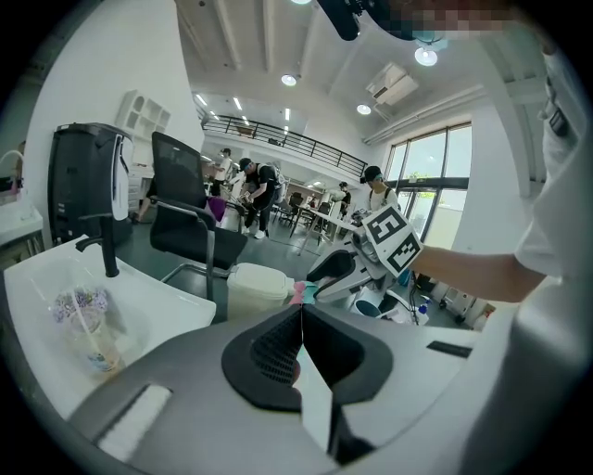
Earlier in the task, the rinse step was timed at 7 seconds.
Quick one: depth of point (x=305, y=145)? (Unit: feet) 16.0 feet
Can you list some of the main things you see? Sink, faucet, office chair, people, railing, windows, ceiling lights
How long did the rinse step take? 7 seconds
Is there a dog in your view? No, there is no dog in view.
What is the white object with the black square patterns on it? It is a marker block printed with black-and-white square codes.
